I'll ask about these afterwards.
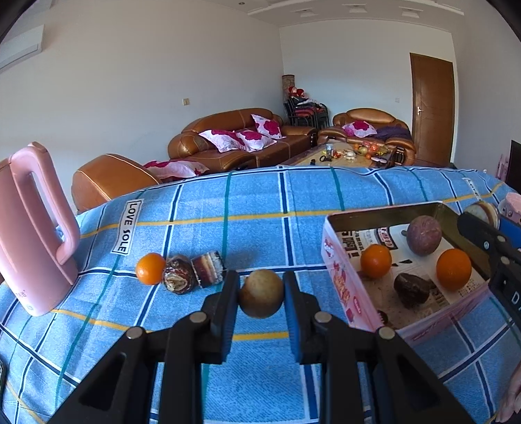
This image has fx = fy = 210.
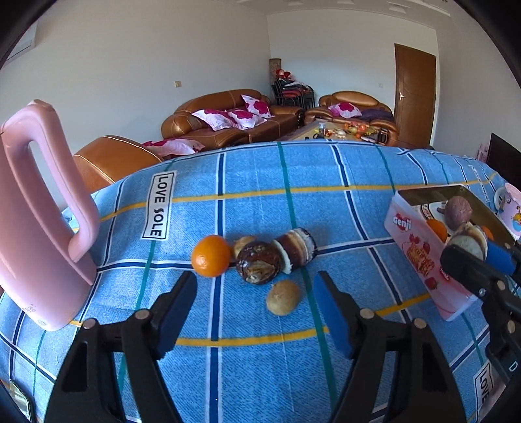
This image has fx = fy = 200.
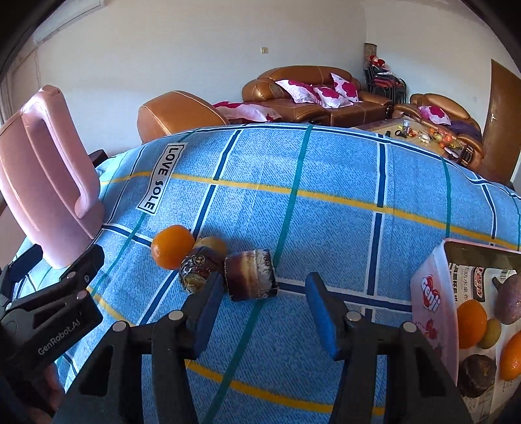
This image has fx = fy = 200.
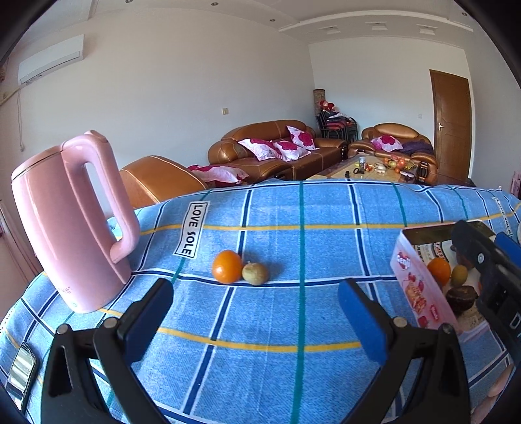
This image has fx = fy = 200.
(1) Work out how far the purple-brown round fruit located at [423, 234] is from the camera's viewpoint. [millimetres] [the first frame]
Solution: 186 millimetres
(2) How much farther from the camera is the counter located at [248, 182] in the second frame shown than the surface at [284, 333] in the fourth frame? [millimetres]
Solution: 79 millimetres
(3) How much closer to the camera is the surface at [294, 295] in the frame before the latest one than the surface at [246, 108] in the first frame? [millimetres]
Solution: 3086 millimetres
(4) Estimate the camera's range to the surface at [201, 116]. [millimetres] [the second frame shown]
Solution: 1951 millimetres
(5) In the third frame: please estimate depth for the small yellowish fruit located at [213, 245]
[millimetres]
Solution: 151 millimetres
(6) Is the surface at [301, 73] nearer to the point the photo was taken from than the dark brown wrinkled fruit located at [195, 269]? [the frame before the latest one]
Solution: no
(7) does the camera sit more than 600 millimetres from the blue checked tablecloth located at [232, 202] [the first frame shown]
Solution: no
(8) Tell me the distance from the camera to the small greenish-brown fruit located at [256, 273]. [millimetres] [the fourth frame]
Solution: 212 millimetres
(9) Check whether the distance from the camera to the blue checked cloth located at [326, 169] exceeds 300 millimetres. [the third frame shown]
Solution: no
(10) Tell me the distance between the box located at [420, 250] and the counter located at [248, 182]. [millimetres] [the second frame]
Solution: 212 millimetres
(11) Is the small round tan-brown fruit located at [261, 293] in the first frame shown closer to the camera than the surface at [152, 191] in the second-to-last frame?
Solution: yes
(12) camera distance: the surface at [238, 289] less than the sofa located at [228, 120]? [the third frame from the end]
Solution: yes
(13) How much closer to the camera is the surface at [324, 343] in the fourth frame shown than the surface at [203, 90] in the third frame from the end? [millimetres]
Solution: 2181 millimetres
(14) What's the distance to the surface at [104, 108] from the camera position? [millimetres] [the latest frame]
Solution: 1332 millimetres
